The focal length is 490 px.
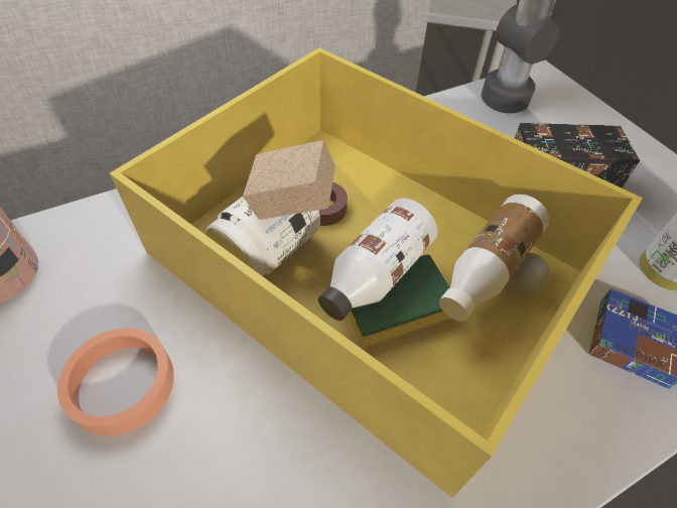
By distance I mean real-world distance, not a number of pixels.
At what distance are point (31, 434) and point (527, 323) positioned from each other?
1.561ft

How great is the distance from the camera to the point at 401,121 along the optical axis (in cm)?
57.9

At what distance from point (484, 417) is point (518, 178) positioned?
9.92 inches

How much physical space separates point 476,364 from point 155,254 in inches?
13.92

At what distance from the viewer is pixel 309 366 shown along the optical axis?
16.79 inches

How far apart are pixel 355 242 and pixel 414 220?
62 millimetres

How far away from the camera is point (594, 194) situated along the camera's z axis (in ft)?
1.55

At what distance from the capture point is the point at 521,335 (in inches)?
19.35

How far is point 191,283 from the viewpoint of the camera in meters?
0.51

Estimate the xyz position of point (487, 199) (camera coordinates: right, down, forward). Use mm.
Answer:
(175, -64, 567)

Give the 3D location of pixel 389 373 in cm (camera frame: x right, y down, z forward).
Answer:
(3.6, 8.3, 33.8)

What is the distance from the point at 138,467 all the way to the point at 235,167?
334mm

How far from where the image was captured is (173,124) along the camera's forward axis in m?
0.98

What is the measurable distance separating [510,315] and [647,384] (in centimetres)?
14.0

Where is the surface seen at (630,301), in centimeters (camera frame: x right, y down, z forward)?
(30.1, 4.9, 49.5)

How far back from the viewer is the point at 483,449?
308 millimetres

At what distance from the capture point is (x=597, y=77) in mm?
2053

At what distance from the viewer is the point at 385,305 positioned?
18.72 inches
